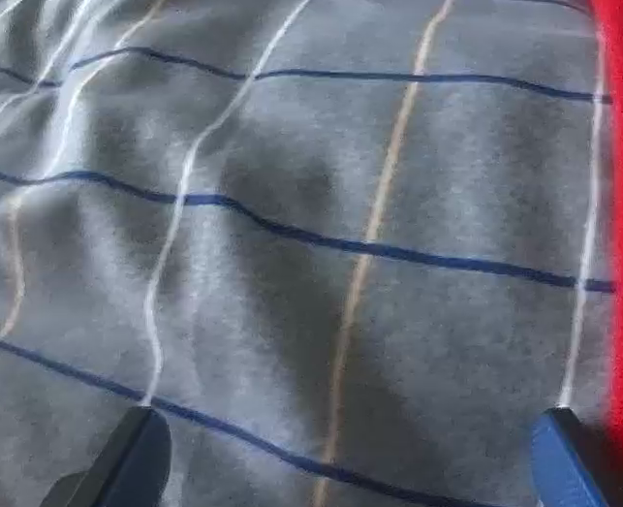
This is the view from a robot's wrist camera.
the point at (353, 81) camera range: 0.164 m
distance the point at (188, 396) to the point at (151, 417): 0.025 m
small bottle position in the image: small bottle not visible
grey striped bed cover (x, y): (199, 162)
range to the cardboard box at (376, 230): not in the image
